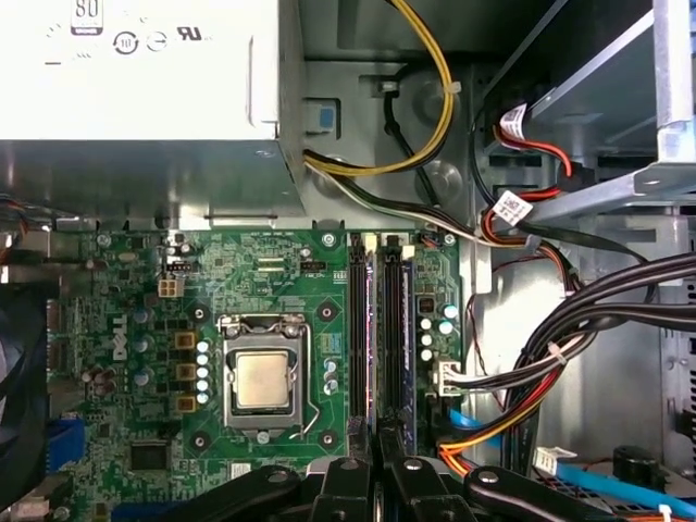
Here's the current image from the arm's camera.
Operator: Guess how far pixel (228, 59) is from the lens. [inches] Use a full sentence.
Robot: In this image, the depth of pixel (228, 59) is roughly 4.6 inches.
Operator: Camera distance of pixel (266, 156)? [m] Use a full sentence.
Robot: The z-distance from the camera to pixel (266, 156) is 0.133 meters.
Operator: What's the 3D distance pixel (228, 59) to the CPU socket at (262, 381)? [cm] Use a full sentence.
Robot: In the real scene, pixel (228, 59) and the CPU socket at (262, 381) are separated by 18.2 centimeters, point to point.
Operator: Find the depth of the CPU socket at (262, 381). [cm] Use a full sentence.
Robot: From where the picture was taken, the CPU socket at (262, 381) is about 24.9 centimeters away.
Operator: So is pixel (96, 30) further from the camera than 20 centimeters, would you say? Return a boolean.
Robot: False
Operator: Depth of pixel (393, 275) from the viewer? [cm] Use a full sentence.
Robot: Relative to the camera, pixel (393, 275) sits at a depth of 25.2 centimeters.
